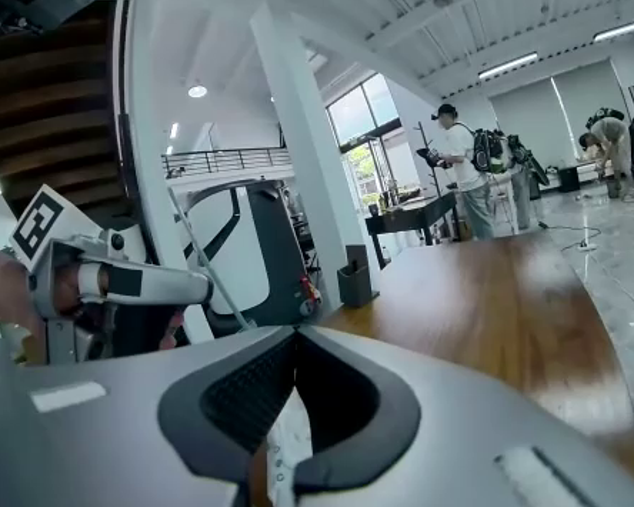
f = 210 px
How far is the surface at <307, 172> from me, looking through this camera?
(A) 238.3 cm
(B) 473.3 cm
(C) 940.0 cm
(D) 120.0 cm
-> D
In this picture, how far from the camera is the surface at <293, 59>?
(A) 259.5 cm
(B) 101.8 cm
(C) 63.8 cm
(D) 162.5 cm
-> B
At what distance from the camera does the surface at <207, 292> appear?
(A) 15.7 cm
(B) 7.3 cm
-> A
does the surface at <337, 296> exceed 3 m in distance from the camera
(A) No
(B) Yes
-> A
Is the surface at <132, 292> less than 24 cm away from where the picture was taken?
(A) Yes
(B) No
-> A
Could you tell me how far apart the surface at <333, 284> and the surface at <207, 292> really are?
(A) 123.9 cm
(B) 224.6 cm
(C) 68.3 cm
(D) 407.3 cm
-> A
